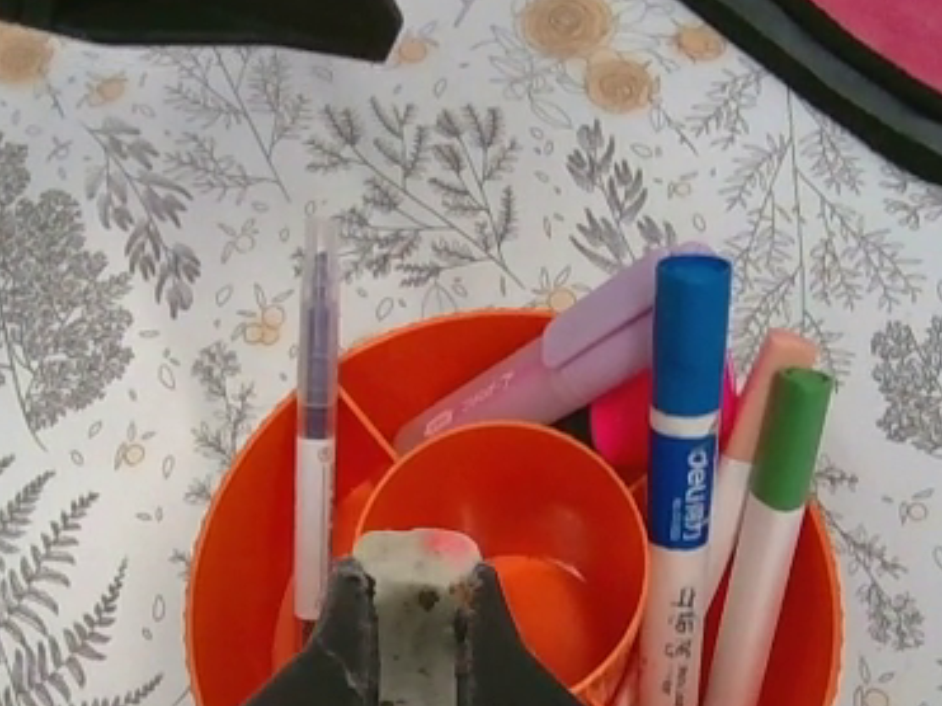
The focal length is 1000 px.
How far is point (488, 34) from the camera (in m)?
0.419
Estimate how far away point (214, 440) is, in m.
0.356
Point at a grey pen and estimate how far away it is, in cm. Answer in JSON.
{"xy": [318, 273], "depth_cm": 24.4}
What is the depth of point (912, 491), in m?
0.324
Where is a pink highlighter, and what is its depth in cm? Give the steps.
Location: (595, 346)
Edge pixels: (541, 336), (588, 402)
Apparent span = √((588 - 541)² + (402 - 336)²) = 81 px
Actual span ≈ 2.0 cm
Depth = focal length × actual span / apparent span = 1000 × 2.0 / 81 = 24.7 cm
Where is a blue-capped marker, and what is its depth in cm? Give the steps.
Location: (691, 283)
Edge pixels: (649, 506), (710, 511)
Apparent span = √((710 - 649)² + (511 - 506)²) = 61 px
Actual span ≈ 1.3 cm
Depth = focal length × actual span / apparent span = 1000 × 1.3 / 61 = 21.3 cm
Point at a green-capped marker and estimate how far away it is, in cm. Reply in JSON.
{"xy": [798, 405], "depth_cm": 21.3}
